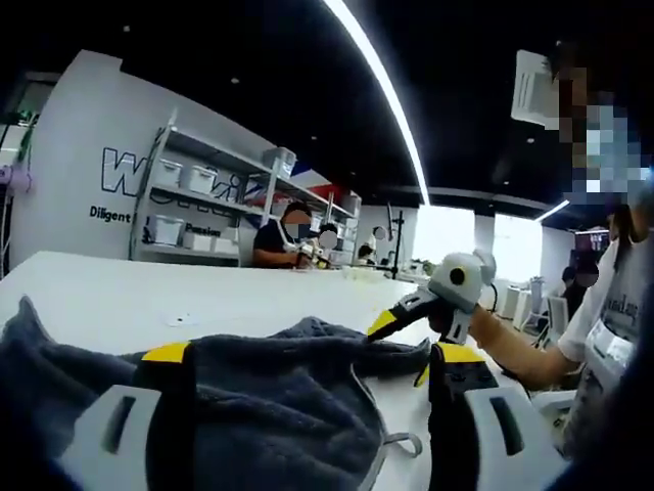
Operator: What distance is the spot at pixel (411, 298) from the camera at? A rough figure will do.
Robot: around 1 ft
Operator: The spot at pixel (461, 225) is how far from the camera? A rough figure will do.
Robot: around 18 ft
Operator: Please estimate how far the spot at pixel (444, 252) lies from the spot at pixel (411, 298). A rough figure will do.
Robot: around 21 ft
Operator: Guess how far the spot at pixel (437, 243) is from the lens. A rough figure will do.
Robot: around 19 ft
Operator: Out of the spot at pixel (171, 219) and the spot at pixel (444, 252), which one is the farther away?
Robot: the spot at pixel (444, 252)
